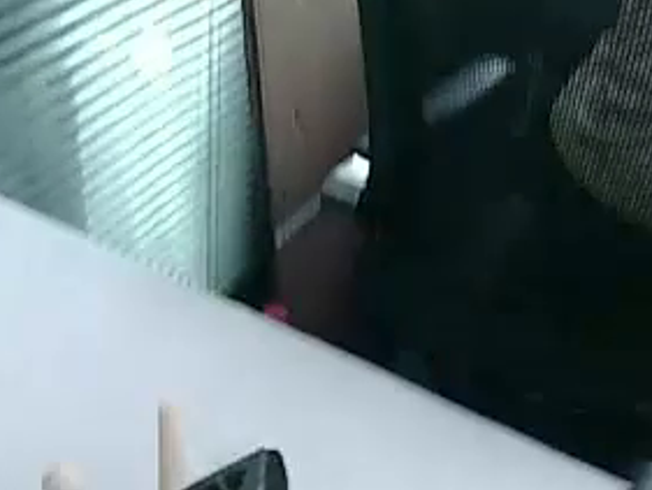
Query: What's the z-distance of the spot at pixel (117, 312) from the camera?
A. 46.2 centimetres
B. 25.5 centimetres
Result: A
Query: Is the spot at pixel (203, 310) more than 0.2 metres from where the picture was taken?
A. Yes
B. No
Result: A
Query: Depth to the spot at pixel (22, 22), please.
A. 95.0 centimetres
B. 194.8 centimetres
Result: A
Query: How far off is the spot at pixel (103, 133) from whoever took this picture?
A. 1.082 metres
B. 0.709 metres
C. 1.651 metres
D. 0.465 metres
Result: A
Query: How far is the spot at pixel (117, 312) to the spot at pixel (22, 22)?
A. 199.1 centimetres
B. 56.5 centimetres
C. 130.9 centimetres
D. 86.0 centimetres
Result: B
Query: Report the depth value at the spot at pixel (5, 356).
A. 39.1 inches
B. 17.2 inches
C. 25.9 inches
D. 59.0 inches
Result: B
